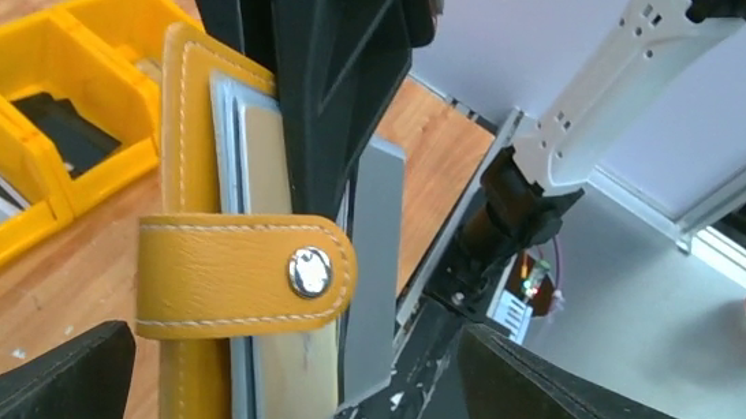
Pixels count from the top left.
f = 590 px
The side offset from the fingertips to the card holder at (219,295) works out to 1.1 centimeters left.
